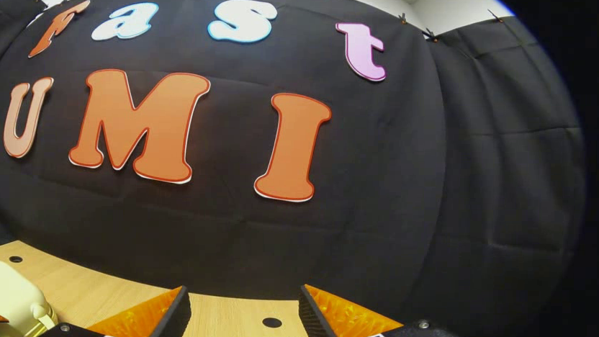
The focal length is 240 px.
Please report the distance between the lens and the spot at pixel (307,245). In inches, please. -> roughly 22.8 inches
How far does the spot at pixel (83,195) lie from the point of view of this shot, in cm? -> roughly 38.0 centimetres
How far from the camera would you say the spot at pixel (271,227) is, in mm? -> roughly 542 millimetres
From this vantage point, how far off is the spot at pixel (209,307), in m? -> roughly 0.478 metres
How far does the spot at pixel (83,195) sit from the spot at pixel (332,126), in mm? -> roughly 665 millimetres
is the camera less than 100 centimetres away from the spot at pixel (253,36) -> yes
